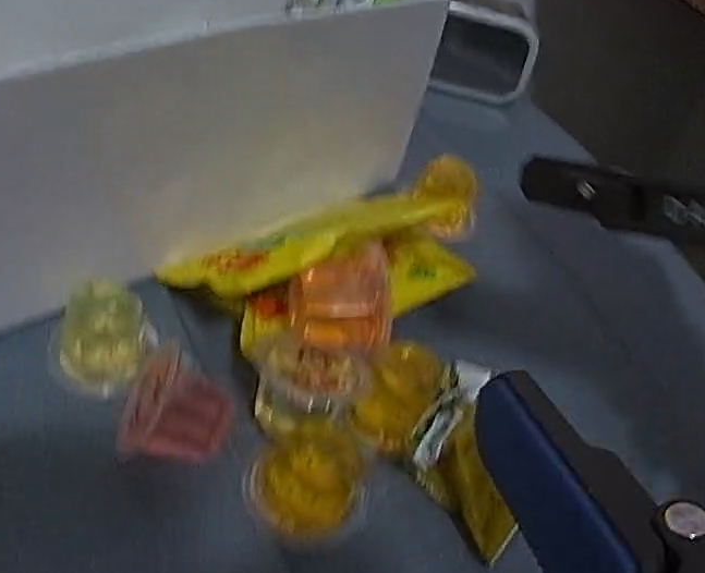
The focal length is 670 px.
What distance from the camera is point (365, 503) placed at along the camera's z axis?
24.7 centimetres

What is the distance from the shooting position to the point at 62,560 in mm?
200

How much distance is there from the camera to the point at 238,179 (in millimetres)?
288

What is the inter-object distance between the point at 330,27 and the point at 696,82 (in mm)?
1234

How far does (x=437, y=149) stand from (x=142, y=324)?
240mm

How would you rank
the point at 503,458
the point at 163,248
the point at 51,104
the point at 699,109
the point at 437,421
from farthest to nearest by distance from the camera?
the point at 699,109 > the point at 163,248 > the point at 437,421 > the point at 51,104 > the point at 503,458

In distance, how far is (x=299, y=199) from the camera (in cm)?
33.6

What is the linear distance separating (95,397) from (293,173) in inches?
5.50

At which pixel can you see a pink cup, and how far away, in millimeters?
[173,403], 227 millimeters

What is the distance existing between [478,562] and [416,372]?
0.264 feet

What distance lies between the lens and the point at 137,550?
0.692 feet

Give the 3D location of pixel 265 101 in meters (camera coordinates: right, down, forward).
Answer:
(-0.035, -0.076, 0.266)

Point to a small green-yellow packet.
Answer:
(468, 475)

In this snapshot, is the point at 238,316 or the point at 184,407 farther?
the point at 238,316

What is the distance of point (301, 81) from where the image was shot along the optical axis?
27.3cm

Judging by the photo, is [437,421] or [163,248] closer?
[437,421]

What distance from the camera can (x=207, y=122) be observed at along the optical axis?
0.250 meters

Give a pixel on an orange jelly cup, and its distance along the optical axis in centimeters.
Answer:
(340,311), 24.9 centimeters

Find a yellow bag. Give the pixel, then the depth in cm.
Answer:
(314,251), 26.0 cm

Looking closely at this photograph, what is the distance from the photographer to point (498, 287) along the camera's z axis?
350 mm

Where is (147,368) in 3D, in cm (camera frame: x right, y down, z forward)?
(-7.4, 3.1, 23.7)

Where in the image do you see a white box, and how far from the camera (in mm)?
[130, 126], 225 mm
